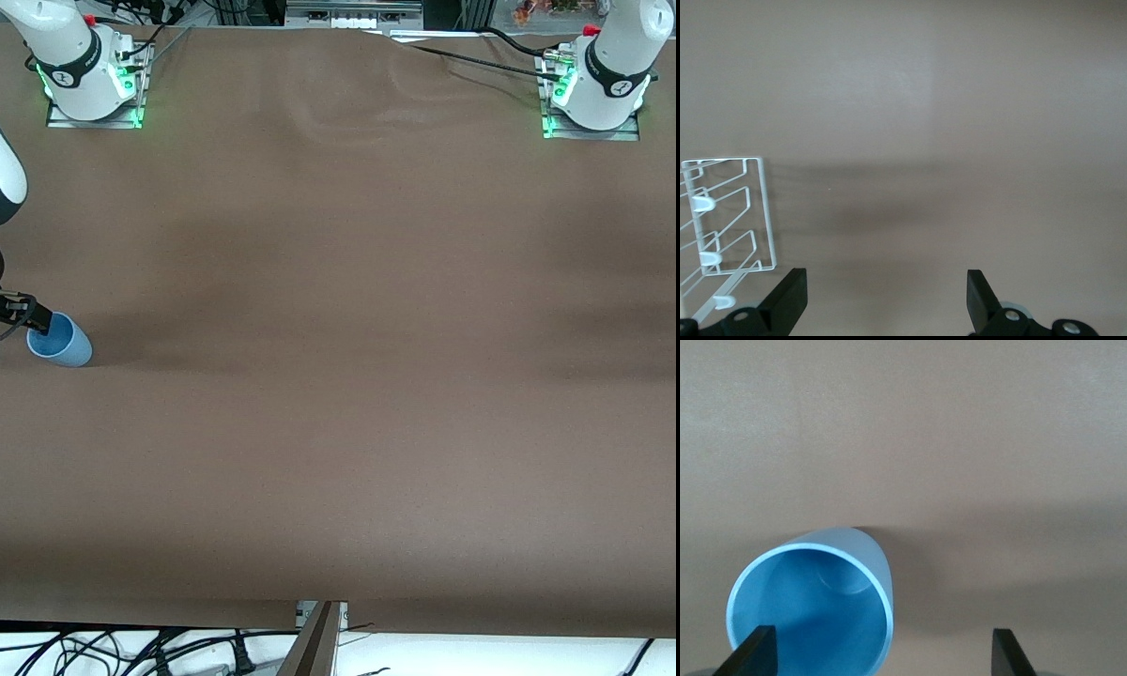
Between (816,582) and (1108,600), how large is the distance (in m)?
0.219

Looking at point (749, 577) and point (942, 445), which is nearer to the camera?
point (749, 577)

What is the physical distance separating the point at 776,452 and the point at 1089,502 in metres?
0.230

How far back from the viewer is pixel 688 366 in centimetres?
26.1

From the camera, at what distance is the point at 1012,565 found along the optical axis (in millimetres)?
272

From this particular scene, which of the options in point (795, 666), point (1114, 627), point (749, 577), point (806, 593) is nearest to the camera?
point (749, 577)

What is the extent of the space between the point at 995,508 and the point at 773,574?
0.157 meters

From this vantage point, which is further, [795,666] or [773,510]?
[773,510]

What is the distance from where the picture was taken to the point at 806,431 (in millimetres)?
264

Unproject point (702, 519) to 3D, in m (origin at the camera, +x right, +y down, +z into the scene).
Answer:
(-0.150, 0.009, 0.275)

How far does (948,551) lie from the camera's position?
27.3 cm

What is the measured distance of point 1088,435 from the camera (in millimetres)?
258

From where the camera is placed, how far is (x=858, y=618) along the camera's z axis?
0.246 metres

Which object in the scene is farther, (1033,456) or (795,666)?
(1033,456)

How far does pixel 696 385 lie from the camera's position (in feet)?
0.862

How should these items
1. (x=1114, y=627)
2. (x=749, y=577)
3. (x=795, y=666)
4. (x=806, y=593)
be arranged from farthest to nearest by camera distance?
(x=1114, y=627) → (x=806, y=593) → (x=795, y=666) → (x=749, y=577)

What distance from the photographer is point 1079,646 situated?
0.279 meters

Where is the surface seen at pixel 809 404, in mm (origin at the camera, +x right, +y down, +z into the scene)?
(-67, -74, 262)

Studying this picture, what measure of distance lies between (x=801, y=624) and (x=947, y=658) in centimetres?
12.0

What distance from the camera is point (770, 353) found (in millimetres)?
258

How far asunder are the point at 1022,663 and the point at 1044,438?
184mm

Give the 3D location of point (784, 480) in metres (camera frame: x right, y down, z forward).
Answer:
(-0.086, -0.021, 0.270)

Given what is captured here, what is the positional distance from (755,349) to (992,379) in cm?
16.8
